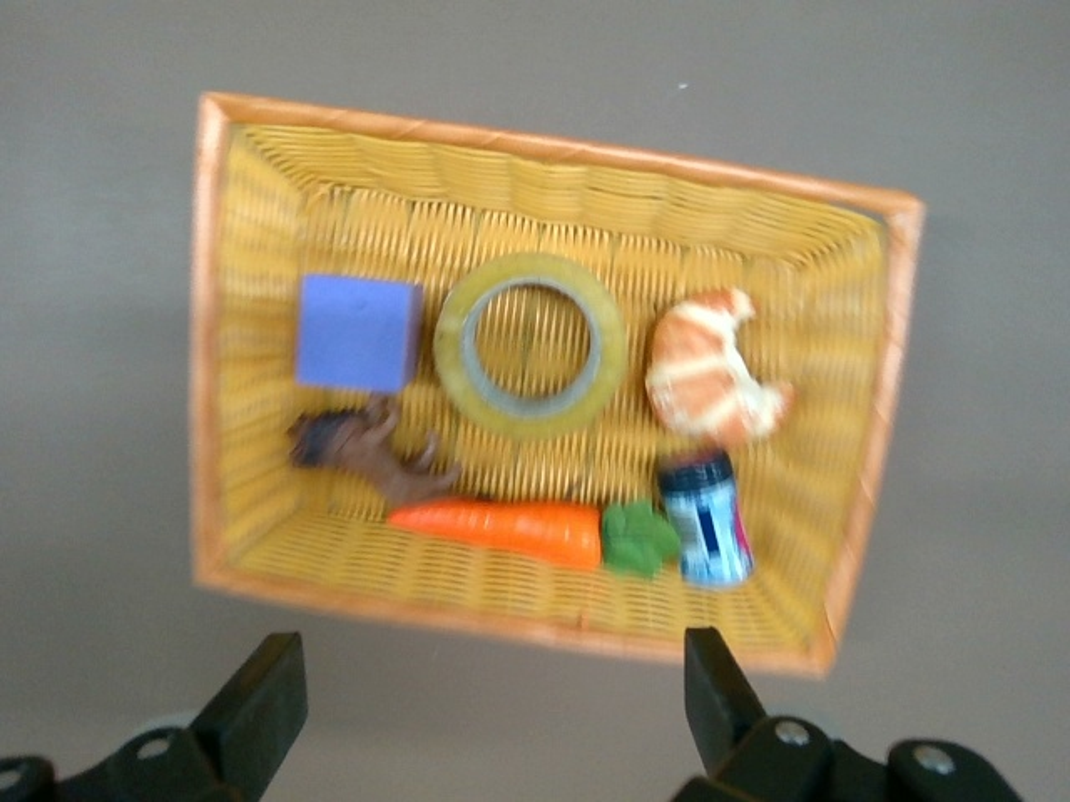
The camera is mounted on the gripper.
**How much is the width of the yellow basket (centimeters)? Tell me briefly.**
39.7 cm, roughly.

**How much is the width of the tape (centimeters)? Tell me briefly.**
11.2 cm, roughly.

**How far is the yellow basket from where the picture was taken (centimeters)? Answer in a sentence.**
It's roughly 39.8 cm from the lens.

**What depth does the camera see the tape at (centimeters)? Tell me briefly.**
About 38.7 cm from the camera.

